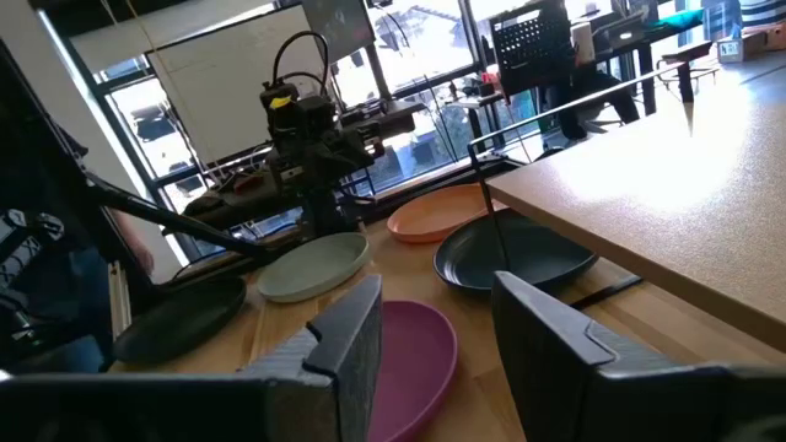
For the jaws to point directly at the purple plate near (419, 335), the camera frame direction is down.
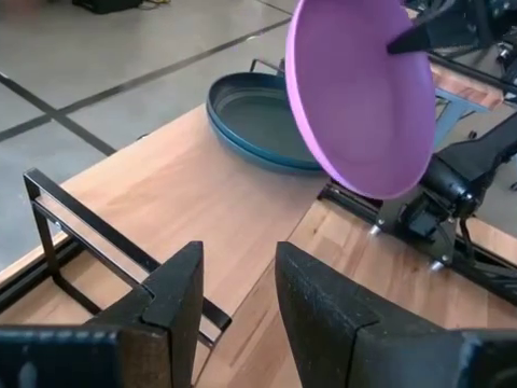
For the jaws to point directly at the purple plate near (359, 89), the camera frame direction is up.
